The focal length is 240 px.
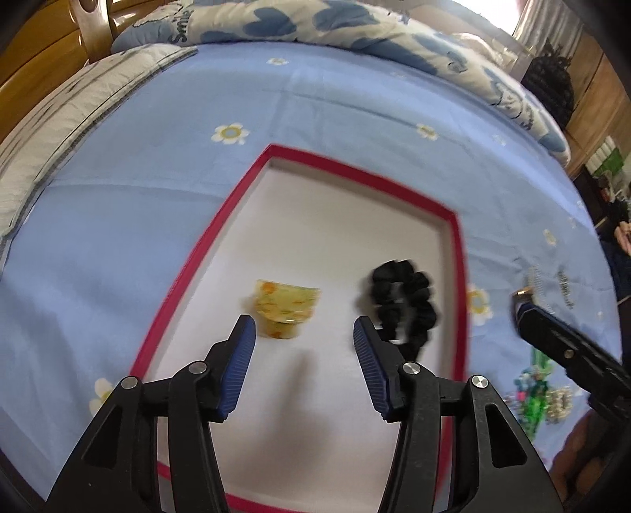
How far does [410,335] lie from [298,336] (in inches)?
3.22

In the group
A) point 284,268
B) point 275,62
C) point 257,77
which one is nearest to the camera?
point 284,268

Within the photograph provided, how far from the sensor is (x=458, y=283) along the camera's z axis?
0.19 meters

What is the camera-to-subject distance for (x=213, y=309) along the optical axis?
0.534 ft

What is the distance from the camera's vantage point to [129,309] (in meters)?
0.15

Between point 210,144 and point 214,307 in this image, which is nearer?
point 214,307

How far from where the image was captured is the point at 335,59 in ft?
1.51

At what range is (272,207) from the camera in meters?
0.22

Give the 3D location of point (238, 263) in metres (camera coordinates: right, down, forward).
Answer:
(-0.051, 0.003, 0.184)

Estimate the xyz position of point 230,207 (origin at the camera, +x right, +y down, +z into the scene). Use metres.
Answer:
(-0.060, -0.043, 0.189)

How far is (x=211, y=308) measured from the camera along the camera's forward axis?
0.16m

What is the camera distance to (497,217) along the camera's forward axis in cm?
27.2

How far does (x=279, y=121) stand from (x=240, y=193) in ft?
0.51

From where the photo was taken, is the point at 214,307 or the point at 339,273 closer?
the point at 214,307

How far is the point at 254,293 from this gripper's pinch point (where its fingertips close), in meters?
0.06

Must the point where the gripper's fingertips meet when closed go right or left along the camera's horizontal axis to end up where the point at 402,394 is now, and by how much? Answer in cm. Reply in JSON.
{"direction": "right", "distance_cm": 3.3}

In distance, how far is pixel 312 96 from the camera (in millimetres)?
333

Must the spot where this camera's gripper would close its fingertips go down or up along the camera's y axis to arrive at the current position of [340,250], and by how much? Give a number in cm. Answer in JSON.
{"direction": "up", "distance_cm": 4.3}

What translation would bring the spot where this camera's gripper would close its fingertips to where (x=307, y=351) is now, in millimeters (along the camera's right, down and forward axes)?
(2, 28, 29)

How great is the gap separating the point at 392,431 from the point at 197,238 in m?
0.21

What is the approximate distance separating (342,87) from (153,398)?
1.619 ft

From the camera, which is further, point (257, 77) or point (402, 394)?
point (257, 77)

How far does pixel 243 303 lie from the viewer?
0.17m

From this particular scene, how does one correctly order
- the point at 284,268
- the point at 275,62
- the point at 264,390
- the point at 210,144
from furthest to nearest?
the point at 275,62
the point at 210,144
the point at 284,268
the point at 264,390

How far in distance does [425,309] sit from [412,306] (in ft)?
0.04

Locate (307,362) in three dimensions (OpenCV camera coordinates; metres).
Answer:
(0.002, 0.070, 0.156)

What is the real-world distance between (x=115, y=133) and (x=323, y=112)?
320 mm
